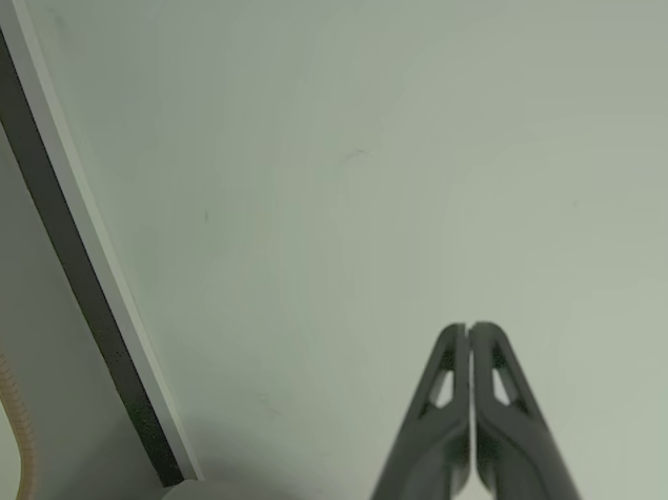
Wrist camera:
Which of the two, the spot at (540,175) or the spot at (655,466), is further from the camera? -> The spot at (655,466) is farther.
Along the viewing direction, how far away is the spot at (428,55)? -> 50.5cm from the camera.
So how far away from us is the spot at (164,348) in this picture? -> Its depth is about 75.1cm.
